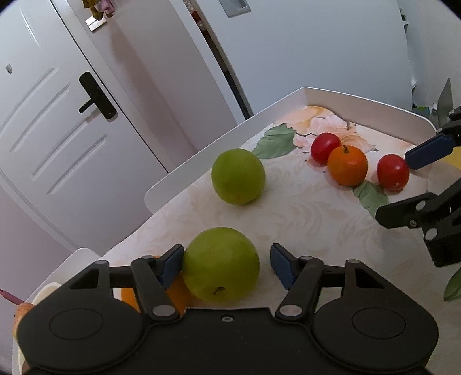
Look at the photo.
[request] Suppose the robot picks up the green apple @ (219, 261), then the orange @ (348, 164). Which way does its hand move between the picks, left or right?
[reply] right
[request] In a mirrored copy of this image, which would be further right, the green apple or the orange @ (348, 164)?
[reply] the green apple
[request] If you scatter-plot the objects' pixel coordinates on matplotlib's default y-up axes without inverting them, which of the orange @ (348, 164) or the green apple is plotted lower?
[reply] the orange
